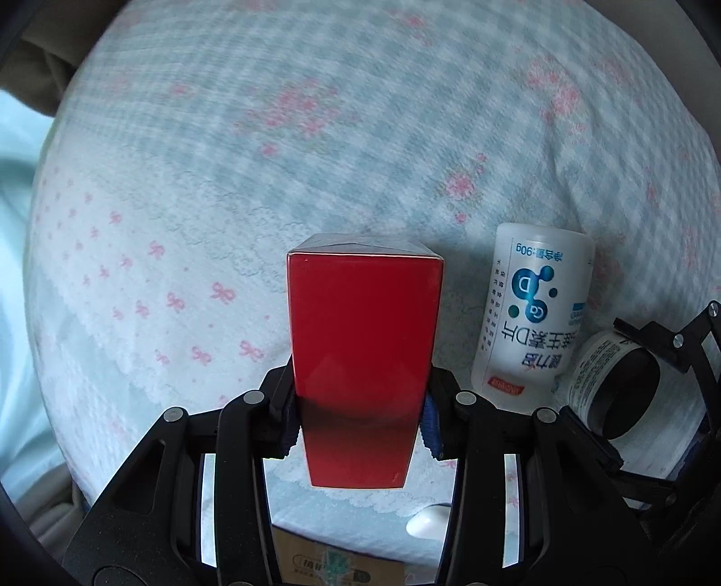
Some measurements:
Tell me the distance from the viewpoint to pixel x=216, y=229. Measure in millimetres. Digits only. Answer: 140
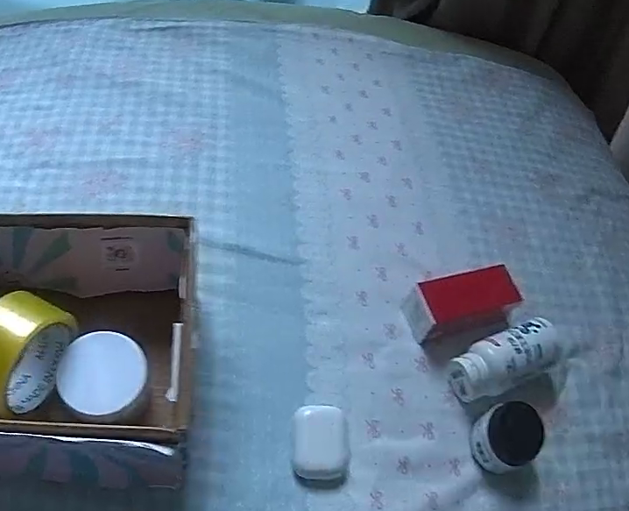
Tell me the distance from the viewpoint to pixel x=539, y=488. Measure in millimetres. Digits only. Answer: 400
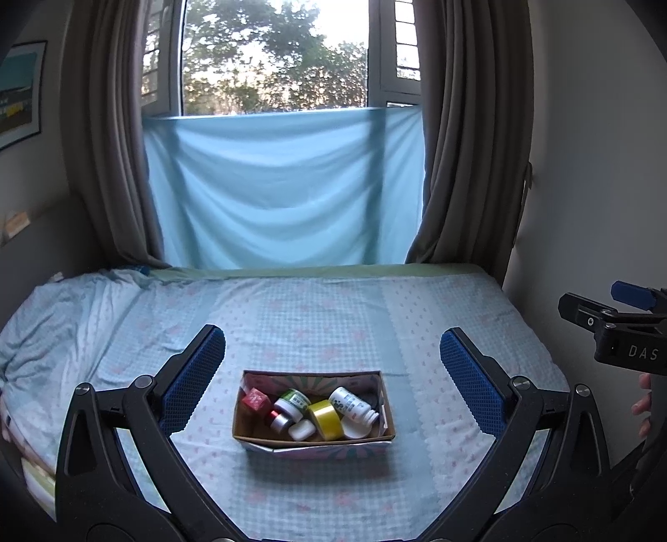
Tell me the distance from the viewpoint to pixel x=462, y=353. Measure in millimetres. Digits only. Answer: 93
